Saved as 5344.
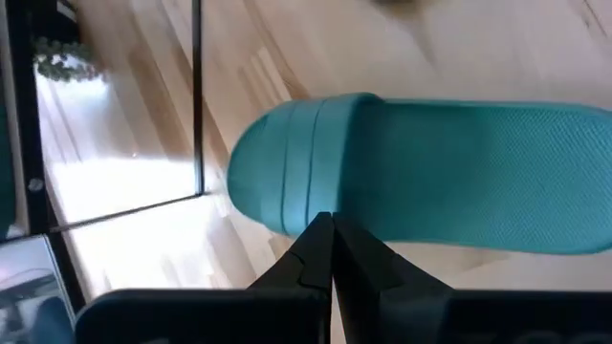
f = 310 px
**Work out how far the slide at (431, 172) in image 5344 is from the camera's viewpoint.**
16.6cm

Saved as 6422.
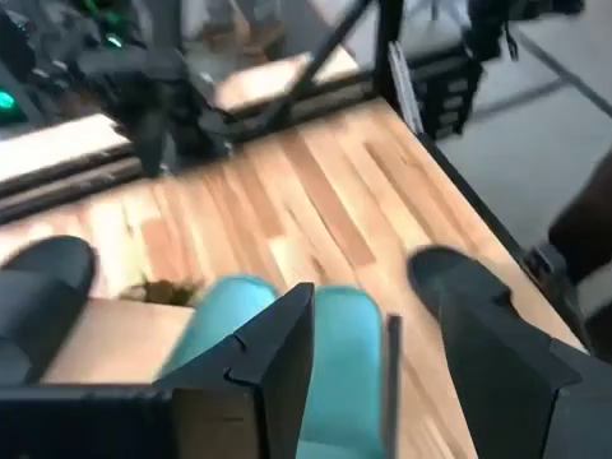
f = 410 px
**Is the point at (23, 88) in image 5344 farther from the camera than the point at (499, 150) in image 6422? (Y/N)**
N

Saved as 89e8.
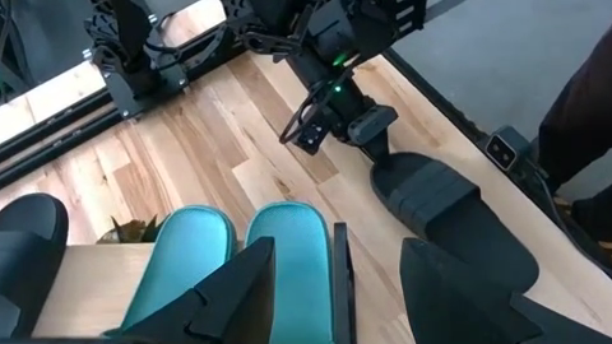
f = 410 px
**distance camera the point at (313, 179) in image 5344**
18.7cm

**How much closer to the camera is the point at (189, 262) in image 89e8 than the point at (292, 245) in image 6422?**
23.6cm

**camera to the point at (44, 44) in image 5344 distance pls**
37.2cm

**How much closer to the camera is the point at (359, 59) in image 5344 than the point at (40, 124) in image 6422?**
152.9cm

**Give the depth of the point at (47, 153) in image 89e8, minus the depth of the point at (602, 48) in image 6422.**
-153.1cm

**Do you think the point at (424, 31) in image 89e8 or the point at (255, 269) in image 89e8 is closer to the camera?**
The point at (255, 269) in image 89e8

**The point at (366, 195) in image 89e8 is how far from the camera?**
58.3cm

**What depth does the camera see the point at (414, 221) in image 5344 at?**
16.8cm

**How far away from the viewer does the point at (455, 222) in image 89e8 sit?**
50.9cm

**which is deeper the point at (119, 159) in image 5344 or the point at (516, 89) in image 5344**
The point at (119, 159) in image 5344

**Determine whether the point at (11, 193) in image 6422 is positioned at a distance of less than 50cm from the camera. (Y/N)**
N

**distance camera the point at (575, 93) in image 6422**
201.9cm

